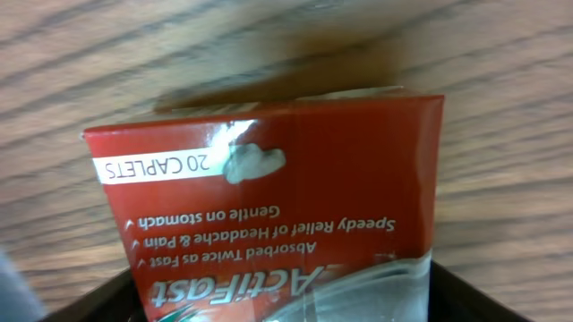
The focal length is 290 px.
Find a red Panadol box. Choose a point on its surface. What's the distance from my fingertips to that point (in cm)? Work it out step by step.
Where the fingertips would meet: at (283, 266), depth ≈ 9.5 cm
Red Panadol box: at (271, 193), depth ≈ 6.0 cm
Ahead = object depth − fingertip depth = 6.0 − 9.5 = -3.5 cm
Right of the fingertips ≈ -0.2 cm
Down from the fingertips ≈ -2.8 cm
Distance = √(ahead² + right² + down²) = √((-3.5)² + (-0.2)² + (-2.8)²) = 4.5 cm
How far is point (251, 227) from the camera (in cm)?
6.2
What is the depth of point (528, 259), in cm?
9.8
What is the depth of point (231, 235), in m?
0.063
